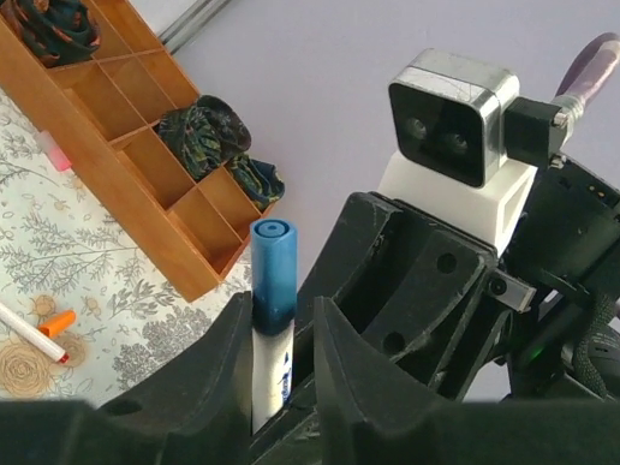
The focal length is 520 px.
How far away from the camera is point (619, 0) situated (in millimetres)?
598

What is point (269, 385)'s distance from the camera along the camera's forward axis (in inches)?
6.21

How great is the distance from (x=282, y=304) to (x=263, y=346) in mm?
16

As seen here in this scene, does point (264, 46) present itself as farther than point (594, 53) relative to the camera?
Yes

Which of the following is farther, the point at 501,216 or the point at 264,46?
the point at 264,46

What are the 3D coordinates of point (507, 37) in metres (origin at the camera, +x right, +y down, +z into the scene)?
(0.245, -0.242, 0.650)

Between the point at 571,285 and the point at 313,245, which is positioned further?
the point at 313,245

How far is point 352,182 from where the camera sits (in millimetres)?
734

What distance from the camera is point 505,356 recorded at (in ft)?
0.897

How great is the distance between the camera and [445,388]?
0.660 ft

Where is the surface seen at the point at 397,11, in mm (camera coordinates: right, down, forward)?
(118, -300, 709)

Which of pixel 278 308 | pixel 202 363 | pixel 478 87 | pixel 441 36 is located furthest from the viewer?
pixel 441 36

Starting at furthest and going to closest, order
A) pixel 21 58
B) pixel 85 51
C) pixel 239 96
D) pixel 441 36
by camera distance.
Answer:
pixel 239 96 > pixel 441 36 > pixel 85 51 > pixel 21 58

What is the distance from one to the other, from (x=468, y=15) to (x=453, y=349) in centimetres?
59.3

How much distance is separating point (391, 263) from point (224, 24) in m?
0.733

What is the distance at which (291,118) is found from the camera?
77.6 centimetres

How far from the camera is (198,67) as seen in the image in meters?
0.849

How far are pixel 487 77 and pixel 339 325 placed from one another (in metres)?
0.113

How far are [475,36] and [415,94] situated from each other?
1.783 feet

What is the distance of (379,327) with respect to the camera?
182mm

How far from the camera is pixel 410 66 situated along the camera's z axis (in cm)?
19.7

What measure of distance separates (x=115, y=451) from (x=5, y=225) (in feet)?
1.390

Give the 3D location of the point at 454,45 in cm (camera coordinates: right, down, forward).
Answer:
(18.7, -24.3, 67.7)
